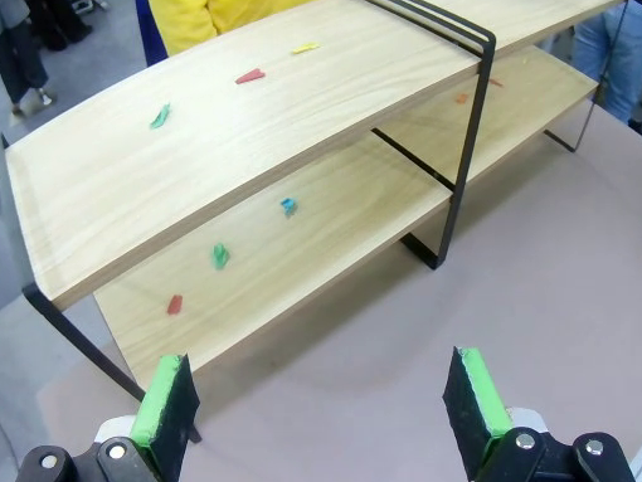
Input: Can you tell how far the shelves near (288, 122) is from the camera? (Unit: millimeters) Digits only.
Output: 327
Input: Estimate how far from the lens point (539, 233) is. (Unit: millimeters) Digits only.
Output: 672
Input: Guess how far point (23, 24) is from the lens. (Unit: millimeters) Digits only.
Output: 2109
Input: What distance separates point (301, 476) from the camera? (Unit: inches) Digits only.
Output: 19.1
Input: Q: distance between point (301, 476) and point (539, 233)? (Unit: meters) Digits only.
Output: 0.504
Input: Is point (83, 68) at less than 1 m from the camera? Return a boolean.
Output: false
